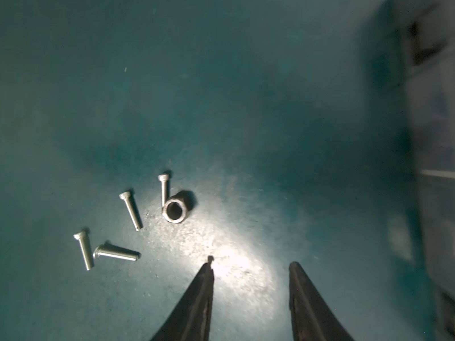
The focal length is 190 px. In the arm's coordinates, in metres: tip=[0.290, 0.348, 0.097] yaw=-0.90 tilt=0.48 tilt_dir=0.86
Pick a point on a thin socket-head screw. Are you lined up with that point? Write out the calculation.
Thin socket-head screw: pixel (126, 195)
Spot straight below the gripper: (254, 225)
Offset right in the image ~ -0.118 m
Offset up in the image ~ 0.025 m
Image right, in the arm's axes = (cos(yaw), sin(yaw)) = (cos(-0.90), sin(-0.90)) = (0.622, -0.783)
Image up, in the arm's axes = (-sin(yaw), cos(yaw)) = (0.783, 0.622)
Move = offset right * image right + offset up * image up = -0.118 * (0.622, -0.783) + 0.025 * (0.783, 0.622) = (-0.054, 0.108) m
Target = tip + move = (0.290, 0.348) + (-0.054, 0.108) = (0.236, 0.456) m
Length of the move = sqrt((-0.054)**2 + 0.108**2) = 0.121 m
Lined up (within 0.02 m)? 0.121 >= 0.02, so no
